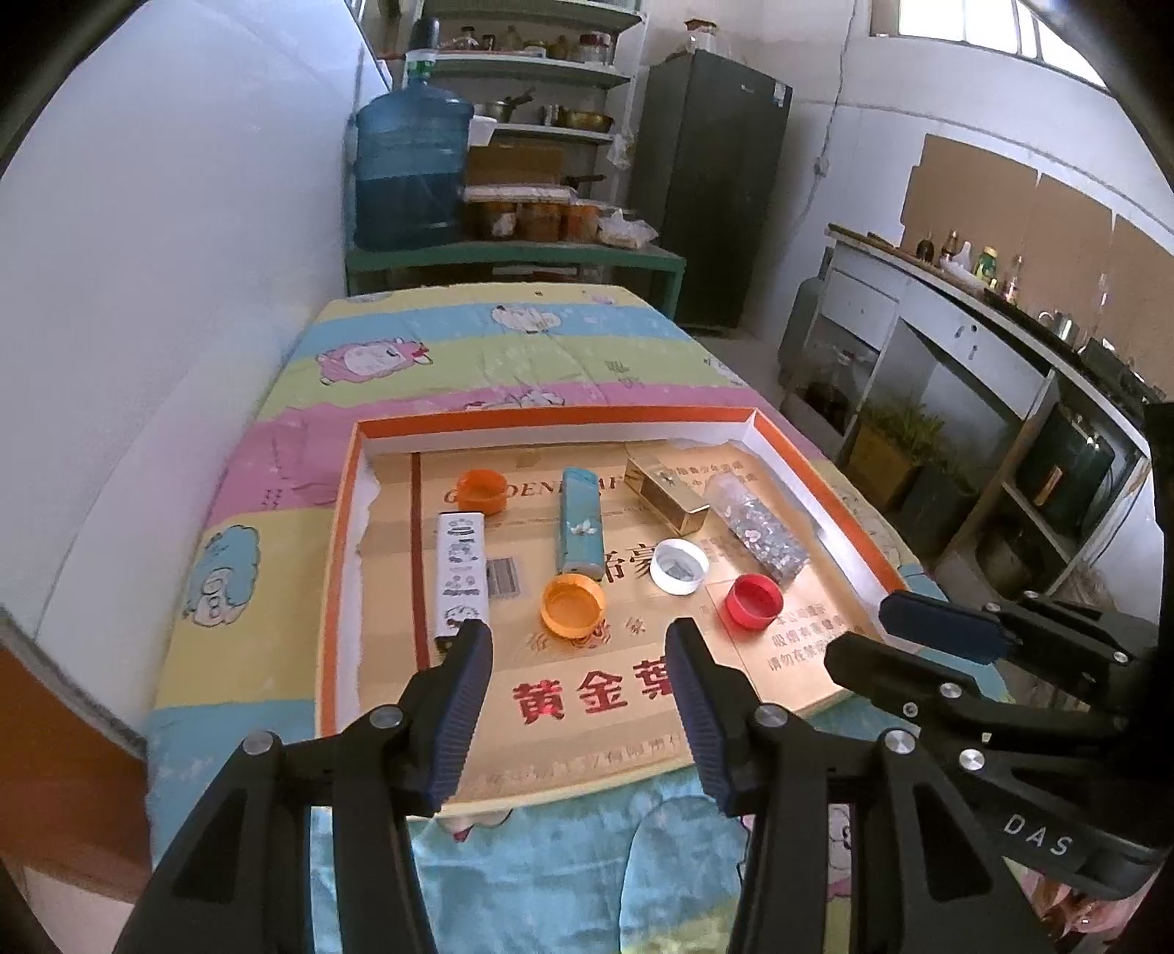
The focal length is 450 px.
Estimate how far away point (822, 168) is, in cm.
144.3
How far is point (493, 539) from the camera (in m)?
0.241
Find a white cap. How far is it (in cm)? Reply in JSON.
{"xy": [681, 563], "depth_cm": 23.2}
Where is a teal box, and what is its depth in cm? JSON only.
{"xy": [580, 522], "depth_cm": 24.2}
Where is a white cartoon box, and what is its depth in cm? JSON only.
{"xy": [463, 569], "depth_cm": 20.8}
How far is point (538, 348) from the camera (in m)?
0.445
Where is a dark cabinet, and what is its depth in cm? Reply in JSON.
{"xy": [716, 184], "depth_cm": 159.6}
